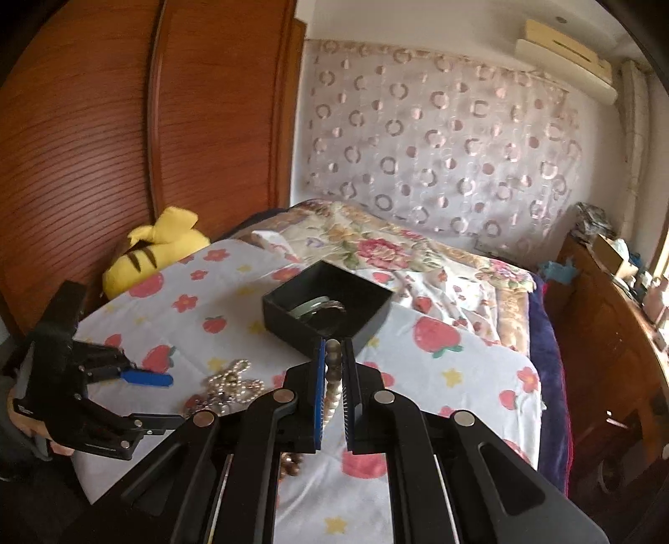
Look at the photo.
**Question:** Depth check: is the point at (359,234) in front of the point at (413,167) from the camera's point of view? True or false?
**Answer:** True.

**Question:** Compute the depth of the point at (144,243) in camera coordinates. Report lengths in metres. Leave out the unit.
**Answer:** 0.659

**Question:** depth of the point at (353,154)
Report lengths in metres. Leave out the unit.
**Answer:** 1.976

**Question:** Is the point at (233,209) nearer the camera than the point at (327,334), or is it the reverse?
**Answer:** point at (327,334)

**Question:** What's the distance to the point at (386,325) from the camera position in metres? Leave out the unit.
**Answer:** 0.374

